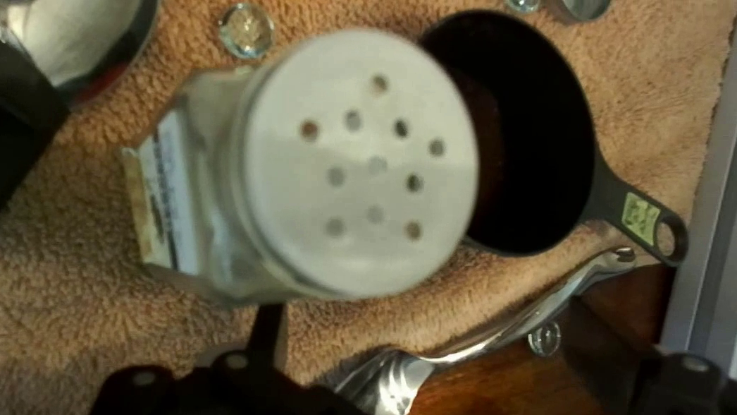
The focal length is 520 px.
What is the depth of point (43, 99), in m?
0.111
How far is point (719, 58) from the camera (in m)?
0.308
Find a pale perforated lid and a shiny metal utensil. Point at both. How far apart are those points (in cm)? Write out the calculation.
Pale perforated lid: at (361, 166), depth ≈ 7.6 cm
Shiny metal utensil: at (471, 343), depth ≈ 22.4 cm
Gap across the image ≈ 7.7 cm
Depth gap = 22.4 - 7.6 = 14.8 cm
Distance = √(gap across the image² + depth gap²) = √(7.7² + 14.8²) = 16.7 cm
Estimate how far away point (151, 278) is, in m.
0.159
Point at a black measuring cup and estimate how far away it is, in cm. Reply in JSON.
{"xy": [534, 140], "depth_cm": 21.4}
